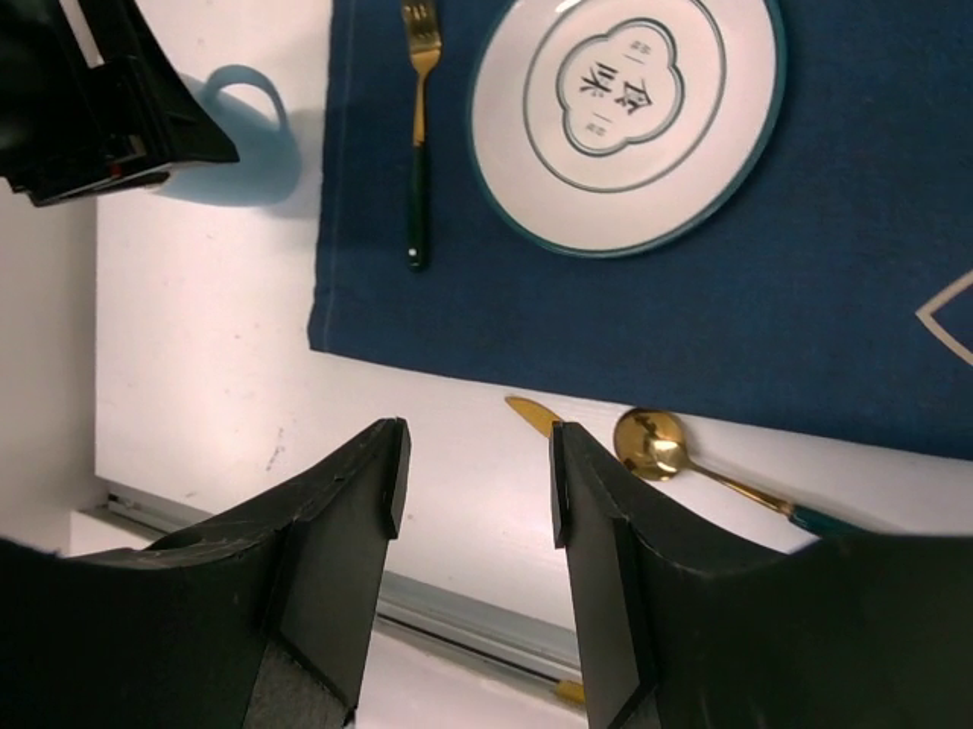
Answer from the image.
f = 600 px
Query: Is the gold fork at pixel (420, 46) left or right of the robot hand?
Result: Left, judging by the image.
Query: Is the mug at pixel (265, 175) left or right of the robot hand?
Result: Left, judging by the image.
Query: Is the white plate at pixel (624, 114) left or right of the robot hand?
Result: Right, judging by the image.
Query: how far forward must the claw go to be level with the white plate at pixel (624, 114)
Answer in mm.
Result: The white plate at pixel (624, 114) is 245 mm ahead.
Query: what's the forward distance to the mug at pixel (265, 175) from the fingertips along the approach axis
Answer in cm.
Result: Roughly 30.2 cm ahead of the tips.
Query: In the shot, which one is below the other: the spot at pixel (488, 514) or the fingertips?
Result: In the shot, the spot at pixel (488, 514) is below the fingertips.
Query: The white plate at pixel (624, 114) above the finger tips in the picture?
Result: Yes.
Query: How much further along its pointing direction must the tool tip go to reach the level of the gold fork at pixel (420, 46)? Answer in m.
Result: 0.341 m ahead.
